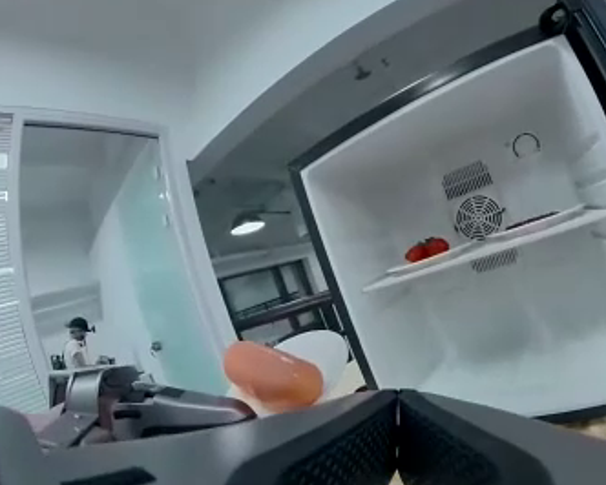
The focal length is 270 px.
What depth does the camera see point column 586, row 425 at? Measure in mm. 163mm
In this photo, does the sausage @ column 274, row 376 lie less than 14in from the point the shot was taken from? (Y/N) Y
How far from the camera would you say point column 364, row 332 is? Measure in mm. 368mm
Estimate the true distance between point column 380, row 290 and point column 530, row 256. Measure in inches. 10.3in
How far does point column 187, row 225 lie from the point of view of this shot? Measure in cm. 175.5cm
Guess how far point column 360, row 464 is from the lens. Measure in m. 0.075m
